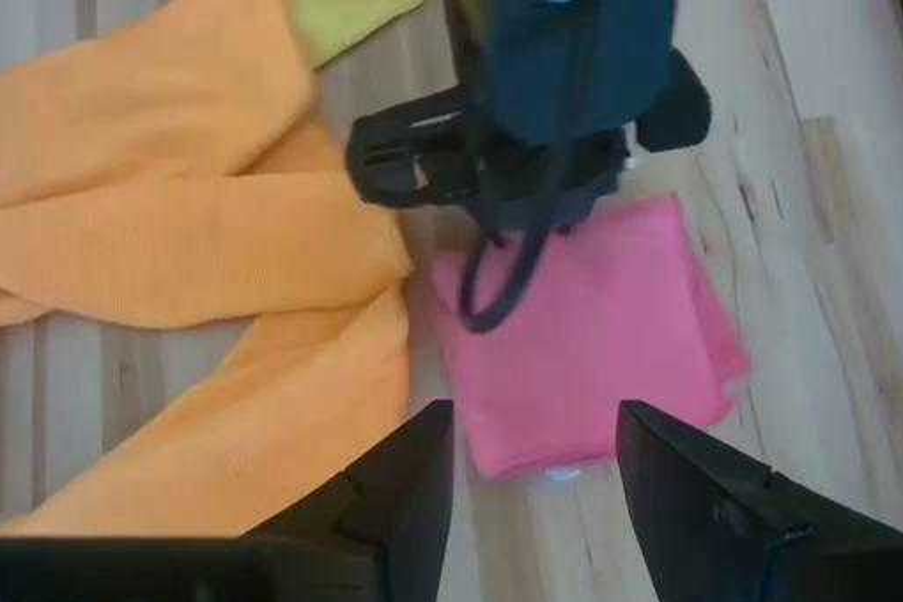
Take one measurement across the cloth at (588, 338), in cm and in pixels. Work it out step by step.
Physical span ≈ 17.7 cm
Edge pixels: (451, 376), (717, 304)
Apparent span = sqrt((717 - 451)^2 + (376 - 304)^2) = 276 px
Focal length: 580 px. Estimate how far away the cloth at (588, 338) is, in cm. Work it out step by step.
Distance = focal length * physical span / apparent span = 580 * 17.7 / 276 = 37.2 cm
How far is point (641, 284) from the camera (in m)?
0.36
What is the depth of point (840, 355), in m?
0.36
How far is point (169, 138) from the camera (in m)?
0.38
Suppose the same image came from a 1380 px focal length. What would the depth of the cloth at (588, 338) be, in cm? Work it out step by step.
Distance = focal length * physical span / apparent span = 1380 * 17.7 / 276 = 88.5 cm
